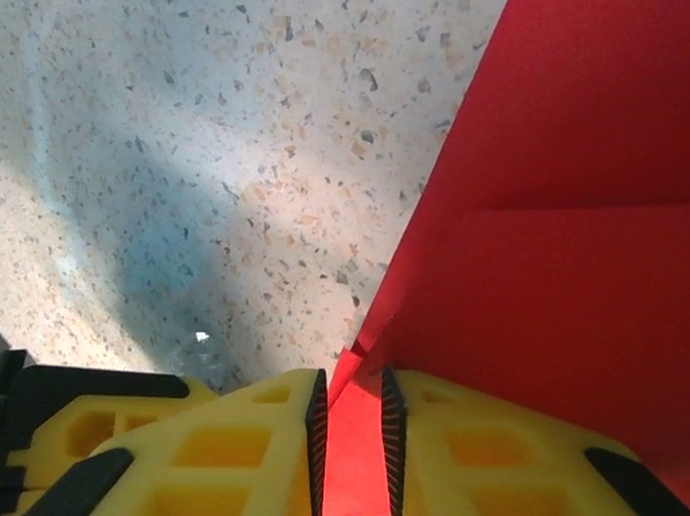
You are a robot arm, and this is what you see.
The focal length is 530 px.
Relative to my fingers, the red paper sheet seen at (623, 86) is on my right.
The up/down move of the end effector in its own frame that lines it up with the red paper sheet seen at (623, 86) is 2 inches up.
